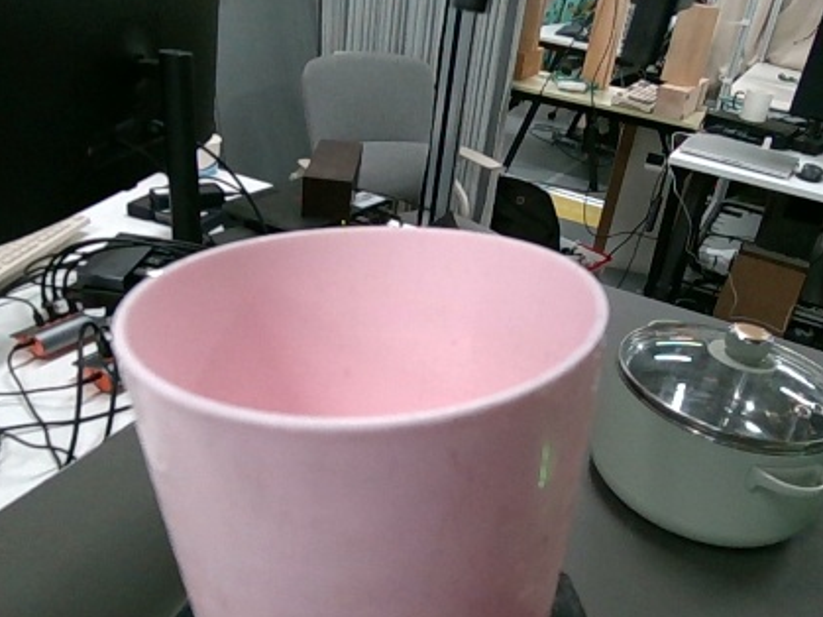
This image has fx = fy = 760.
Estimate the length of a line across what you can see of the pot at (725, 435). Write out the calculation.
Physical size ≈ 21.7 cm
Edges: (668, 528), (766, 332)
Apparent size = √((766 − 668)² + (528 − 332)²) = 219 px
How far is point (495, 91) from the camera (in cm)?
235.7
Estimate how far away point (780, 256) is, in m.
2.764
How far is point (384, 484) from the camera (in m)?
0.085
